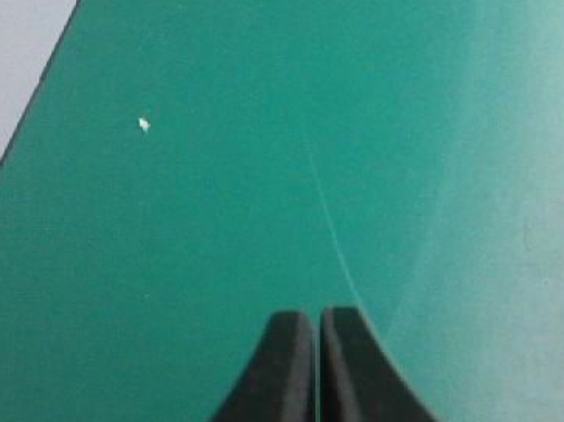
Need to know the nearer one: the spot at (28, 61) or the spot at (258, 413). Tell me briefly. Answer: The spot at (258, 413) is closer to the camera.
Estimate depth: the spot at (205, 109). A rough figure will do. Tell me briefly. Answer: About 34 cm.
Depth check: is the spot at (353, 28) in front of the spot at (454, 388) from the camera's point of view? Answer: nope
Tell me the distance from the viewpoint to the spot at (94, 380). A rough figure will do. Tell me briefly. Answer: Its depth is about 31 cm.
